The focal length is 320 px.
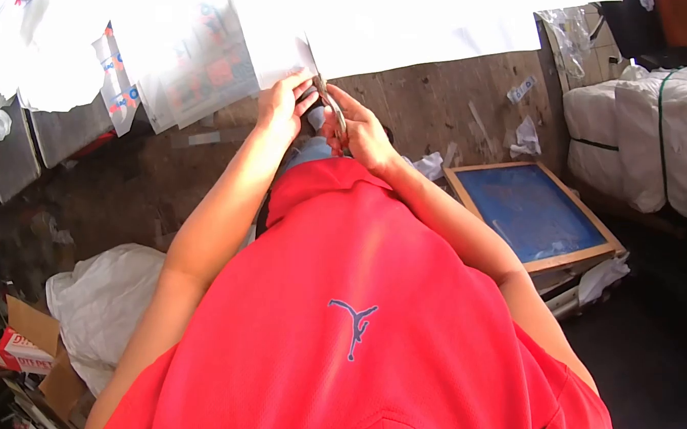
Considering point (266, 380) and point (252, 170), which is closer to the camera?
point (266, 380)

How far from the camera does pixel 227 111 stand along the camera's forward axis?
1.347 m

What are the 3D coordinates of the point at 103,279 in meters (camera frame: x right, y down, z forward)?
(-0.917, 0.281, 0.954)

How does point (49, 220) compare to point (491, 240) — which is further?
point (49, 220)

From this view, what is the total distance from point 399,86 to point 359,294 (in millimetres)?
1194

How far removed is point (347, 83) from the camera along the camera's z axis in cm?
125.5

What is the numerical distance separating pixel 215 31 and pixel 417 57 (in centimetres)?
38.9

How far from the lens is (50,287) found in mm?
846

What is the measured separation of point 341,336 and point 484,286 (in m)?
0.143

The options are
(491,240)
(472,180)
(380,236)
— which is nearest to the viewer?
(380,236)

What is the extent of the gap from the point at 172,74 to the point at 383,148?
0.472 m

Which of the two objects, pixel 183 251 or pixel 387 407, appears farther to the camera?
pixel 183 251

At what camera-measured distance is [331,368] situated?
0.192 metres

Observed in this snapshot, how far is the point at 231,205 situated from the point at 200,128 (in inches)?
44.95

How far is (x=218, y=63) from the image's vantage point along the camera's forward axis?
539 mm

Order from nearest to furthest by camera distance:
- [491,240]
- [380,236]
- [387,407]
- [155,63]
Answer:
1. [387,407]
2. [380,236]
3. [491,240]
4. [155,63]

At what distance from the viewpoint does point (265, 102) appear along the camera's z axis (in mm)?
424

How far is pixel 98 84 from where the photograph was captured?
484 mm

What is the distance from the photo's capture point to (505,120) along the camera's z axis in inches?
51.24

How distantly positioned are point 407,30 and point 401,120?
836 mm

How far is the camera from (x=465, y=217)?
40.0cm

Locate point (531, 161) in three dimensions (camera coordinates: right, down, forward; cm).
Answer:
(92.7, -23.0, 132.2)

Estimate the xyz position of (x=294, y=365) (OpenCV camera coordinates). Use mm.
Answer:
(-29, 101, 191)
